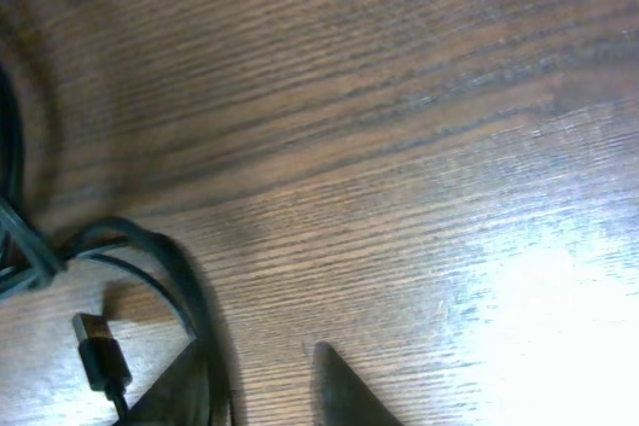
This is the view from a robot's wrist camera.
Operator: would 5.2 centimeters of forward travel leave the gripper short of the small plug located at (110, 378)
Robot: No.
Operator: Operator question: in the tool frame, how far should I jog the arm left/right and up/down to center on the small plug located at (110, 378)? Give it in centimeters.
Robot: The sideways and vertical offset from the gripper's axis to the small plug located at (110, 378) is 5 centimeters to the left and 4 centimeters down.
